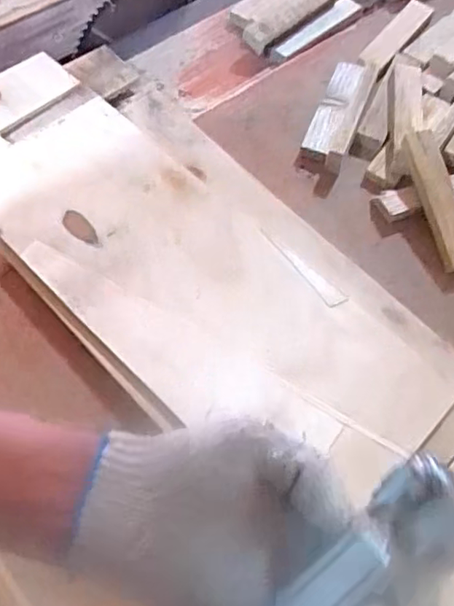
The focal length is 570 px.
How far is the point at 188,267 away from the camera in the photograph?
22.22 inches

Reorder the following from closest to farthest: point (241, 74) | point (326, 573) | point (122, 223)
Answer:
point (326, 573) < point (122, 223) < point (241, 74)

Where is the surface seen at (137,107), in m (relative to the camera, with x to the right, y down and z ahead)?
(-0.110, -0.241, 0.692)

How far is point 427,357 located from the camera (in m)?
0.53

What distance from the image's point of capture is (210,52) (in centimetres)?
74.7

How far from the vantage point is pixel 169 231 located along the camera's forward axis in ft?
1.92

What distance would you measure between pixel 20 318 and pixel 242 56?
17.31 inches

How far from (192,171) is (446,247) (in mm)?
288

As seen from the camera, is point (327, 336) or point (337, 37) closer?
point (327, 336)

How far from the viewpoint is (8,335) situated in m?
0.56

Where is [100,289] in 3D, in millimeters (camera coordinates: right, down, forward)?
(-120, -14, 553)

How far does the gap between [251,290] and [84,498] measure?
12.18 inches

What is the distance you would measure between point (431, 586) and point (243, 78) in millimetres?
621

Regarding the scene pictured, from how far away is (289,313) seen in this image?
1.793 feet

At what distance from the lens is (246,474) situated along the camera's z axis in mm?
277

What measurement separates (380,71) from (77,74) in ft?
1.25

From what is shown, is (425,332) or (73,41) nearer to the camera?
(425,332)

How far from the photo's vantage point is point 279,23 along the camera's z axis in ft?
2.35

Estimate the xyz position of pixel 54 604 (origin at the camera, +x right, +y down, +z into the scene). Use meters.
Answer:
(-0.126, 0.221, 0.440)

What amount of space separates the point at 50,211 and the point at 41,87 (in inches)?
7.82

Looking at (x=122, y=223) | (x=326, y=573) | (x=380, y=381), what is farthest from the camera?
(x=122, y=223)

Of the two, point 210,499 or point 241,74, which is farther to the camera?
point 241,74

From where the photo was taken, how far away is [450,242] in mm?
577
